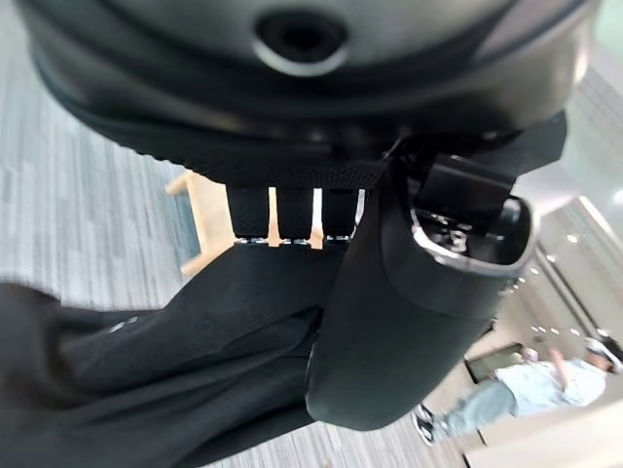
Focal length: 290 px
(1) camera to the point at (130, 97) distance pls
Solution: About 55mm.
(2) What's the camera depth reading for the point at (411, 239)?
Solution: About 58mm.
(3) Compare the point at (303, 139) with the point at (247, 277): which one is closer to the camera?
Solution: The point at (303, 139).
